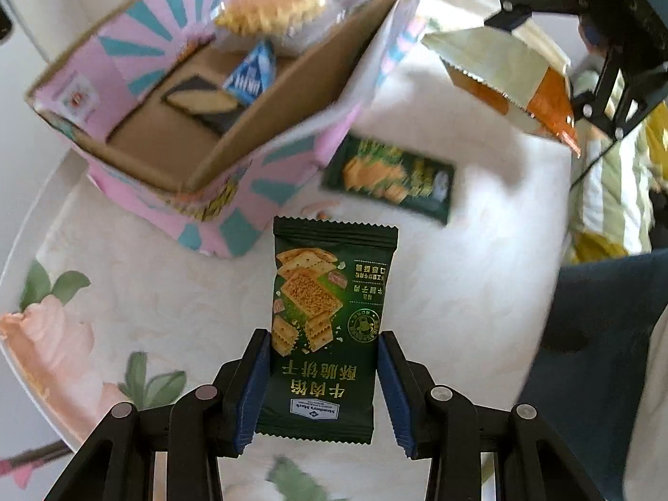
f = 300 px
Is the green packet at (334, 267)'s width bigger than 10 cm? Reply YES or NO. NO.
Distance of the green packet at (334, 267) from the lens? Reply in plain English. It's 12.0 cm away.
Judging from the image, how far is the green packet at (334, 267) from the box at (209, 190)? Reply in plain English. The distance is about 6.2 cm.
